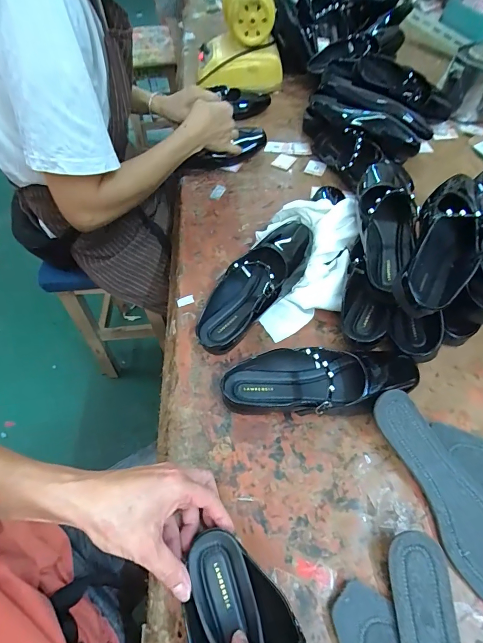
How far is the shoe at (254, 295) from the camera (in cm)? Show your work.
Edges: (308, 227), (198, 341)
Real size parallel to the image plane ≈ 23.2 cm
Size in pixels = √((308 - 198)² + (341 - 227)²) = 158 px
Focal length ≈ 360 px
Depth = focal length · real size / size in pixels = 360 · 23.2 / 158 = 52.9 cm
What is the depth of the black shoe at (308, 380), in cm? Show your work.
Edges: (221, 380), (418, 380)
Real size parallel to the image plane ≈ 24.4 cm
Size in pixels = 418 - 221 = 197 px
Depth = focal length · real size / size in pixels = 360 · 24.4 / 197 = 44.6 cm
